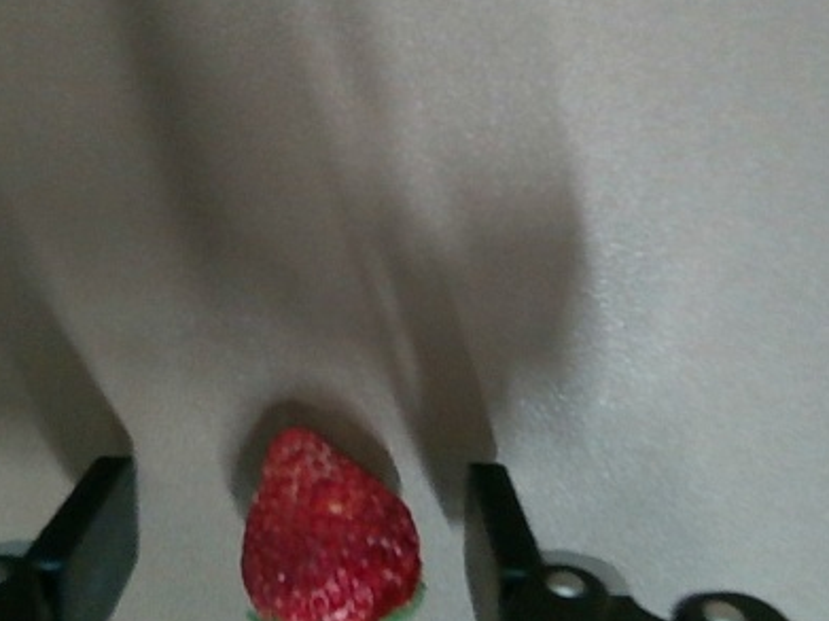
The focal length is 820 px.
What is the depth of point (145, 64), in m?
0.125
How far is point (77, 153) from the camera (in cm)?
13.0
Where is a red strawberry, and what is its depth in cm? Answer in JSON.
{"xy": [327, 558], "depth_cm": 13.2}
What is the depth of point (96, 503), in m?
0.139
